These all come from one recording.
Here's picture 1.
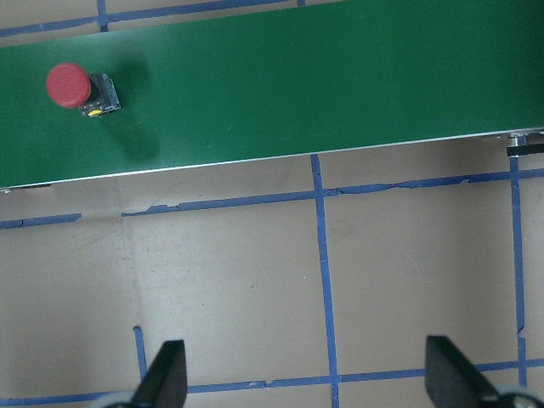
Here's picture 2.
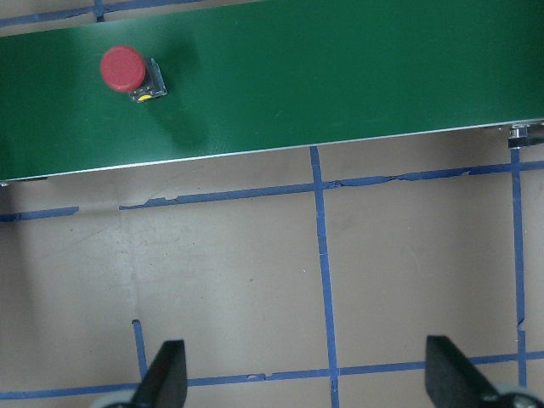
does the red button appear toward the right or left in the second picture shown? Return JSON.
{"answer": "left"}
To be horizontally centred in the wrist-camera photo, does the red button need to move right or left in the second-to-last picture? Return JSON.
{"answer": "right"}
